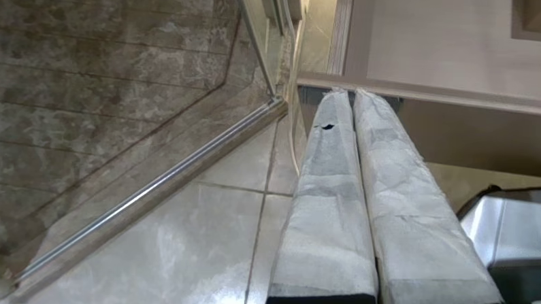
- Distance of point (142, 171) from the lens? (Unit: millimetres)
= 822
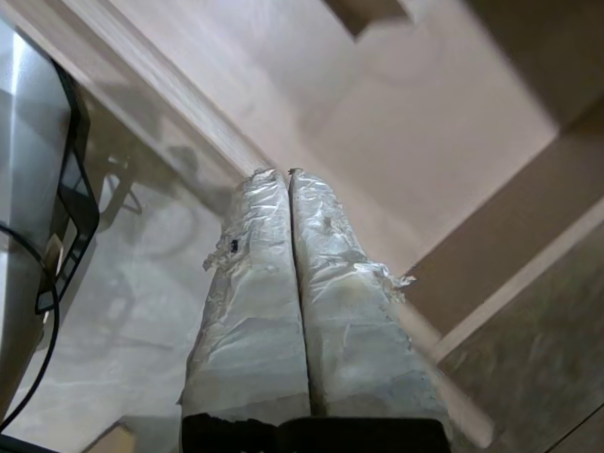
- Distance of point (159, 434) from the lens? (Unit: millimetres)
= 884
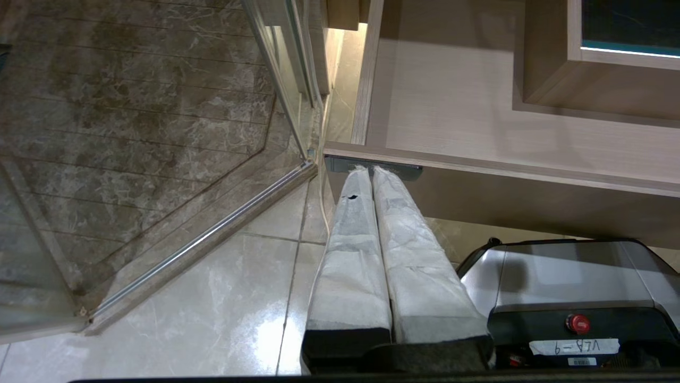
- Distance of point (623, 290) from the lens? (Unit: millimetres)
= 460
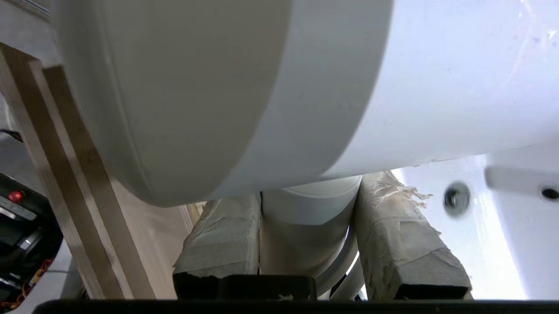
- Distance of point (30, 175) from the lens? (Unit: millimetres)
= 675
